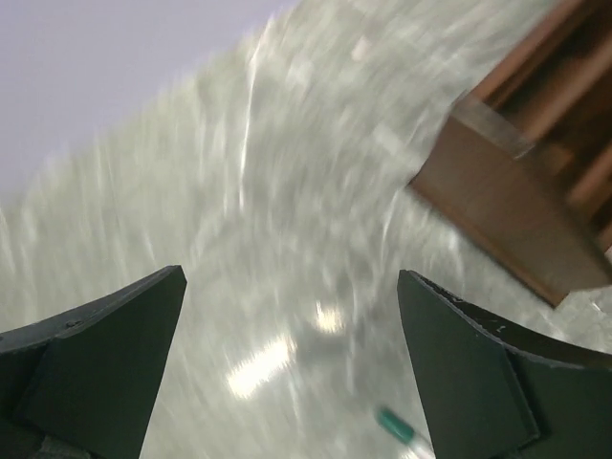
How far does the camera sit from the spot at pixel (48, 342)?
Approximately 7.3 cm.

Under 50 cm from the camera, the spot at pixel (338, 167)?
Yes.

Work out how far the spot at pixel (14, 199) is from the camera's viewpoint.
Approximately 37.8 cm.

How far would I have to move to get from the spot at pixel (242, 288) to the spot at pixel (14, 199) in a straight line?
Approximately 26.1 cm.

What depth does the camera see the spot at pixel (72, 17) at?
Approximately 29.0 cm.

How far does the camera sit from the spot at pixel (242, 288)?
Approximately 32.5 cm.

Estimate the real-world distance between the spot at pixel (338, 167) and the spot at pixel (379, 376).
Approximately 18.0 cm.

